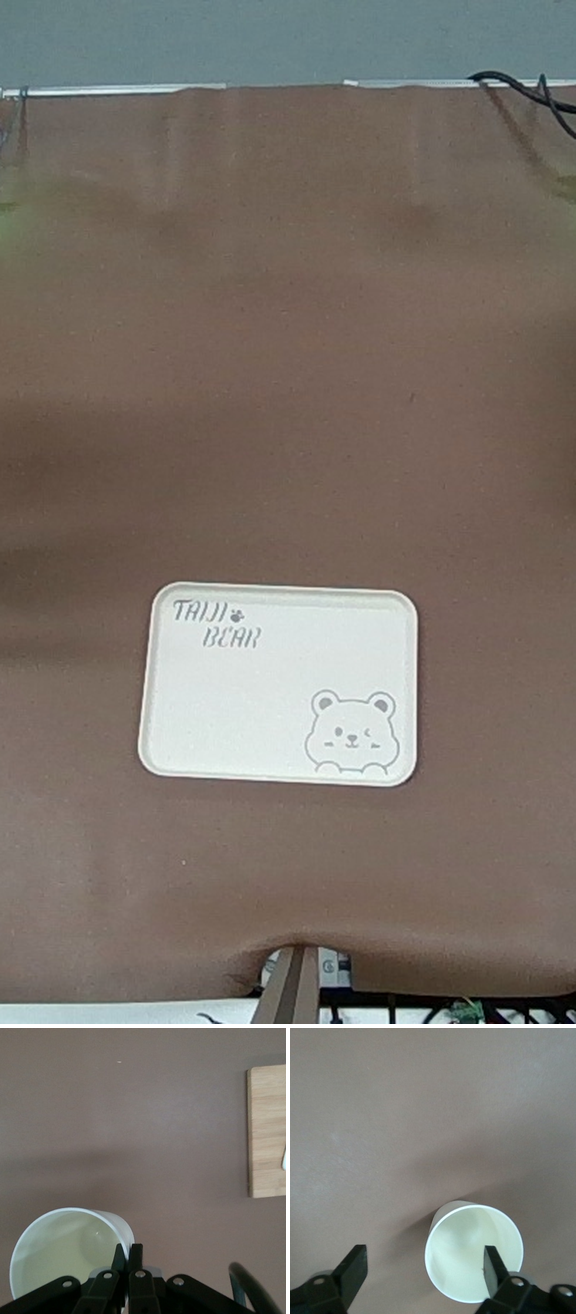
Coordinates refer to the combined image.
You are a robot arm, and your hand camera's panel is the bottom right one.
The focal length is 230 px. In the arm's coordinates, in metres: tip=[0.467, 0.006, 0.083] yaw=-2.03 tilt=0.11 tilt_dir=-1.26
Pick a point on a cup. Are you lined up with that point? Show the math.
Cup: at (467, 1265)
Where the gripper would land: (425, 1257)
Error right in the image ≈ 0.042 m
Error up in the image ≈ -0.029 m
Image right, in the arm's axes = (cos(yaw), sin(yaw)) = (cos(-2.03), sin(-2.03)) = (-0.443, -0.896)
Image up, in the arm's axes = (-sin(yaw), cos(yaw)) = (0.896, -0.443)
Move = error right * image right + error up * image up = 0.042 * (-0.443, -0.896) + (-0.029) * (0.896, -0.443) = (-0.045, -0.025) m
Target = tip + move = (0.467, 0.006) + (-0.045, -0.025) = (0.422, -0.019) m
Length of the move = sqrt((-0.045)^2 + (-0.025)^2) = 0.051 m
Lined up (within 0.02 m)? 0.051 >= 0.02, so no
